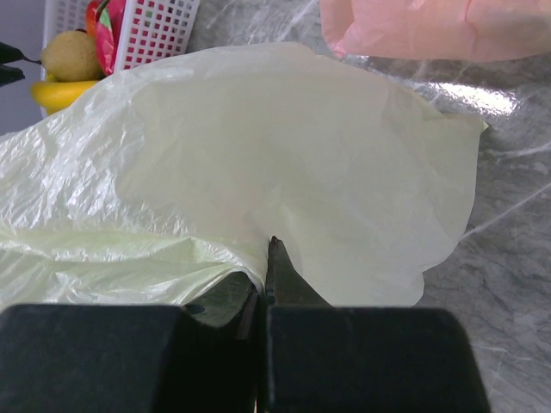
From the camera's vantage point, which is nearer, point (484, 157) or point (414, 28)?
point (414, 28)

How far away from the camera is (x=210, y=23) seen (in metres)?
0.423

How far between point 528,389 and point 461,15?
0.252 meters

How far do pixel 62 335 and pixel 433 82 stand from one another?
28.7 cm

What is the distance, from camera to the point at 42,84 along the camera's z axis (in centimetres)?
47.3

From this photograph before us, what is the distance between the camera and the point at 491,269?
247 mm

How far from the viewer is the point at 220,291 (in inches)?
3.53

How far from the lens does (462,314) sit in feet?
0.863

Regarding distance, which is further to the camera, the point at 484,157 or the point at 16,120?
the point at 16,120

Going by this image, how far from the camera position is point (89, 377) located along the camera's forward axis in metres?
0.030

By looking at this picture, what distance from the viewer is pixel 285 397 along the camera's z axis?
2.9 cm

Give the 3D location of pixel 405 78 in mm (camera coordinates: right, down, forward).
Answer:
(100, -103, 274)

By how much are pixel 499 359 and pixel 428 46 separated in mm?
227

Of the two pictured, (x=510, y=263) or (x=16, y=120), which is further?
(x=16, y=120)

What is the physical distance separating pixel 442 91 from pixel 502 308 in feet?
0.548

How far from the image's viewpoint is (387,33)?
19.8 cm

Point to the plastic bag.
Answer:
(258,146)

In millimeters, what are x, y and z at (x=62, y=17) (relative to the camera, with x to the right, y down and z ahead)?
(-338, -288, 515)
